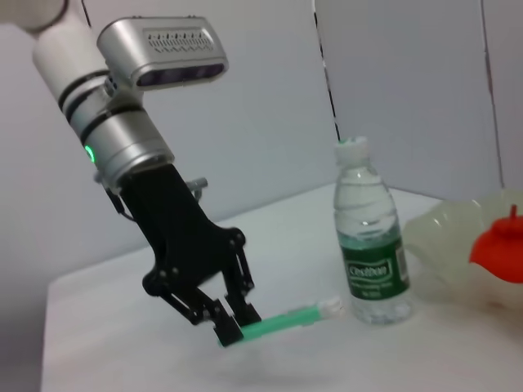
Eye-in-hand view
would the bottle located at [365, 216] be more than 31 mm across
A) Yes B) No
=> A
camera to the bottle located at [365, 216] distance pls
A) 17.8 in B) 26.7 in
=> A
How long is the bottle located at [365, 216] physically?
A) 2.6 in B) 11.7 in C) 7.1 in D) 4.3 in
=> C
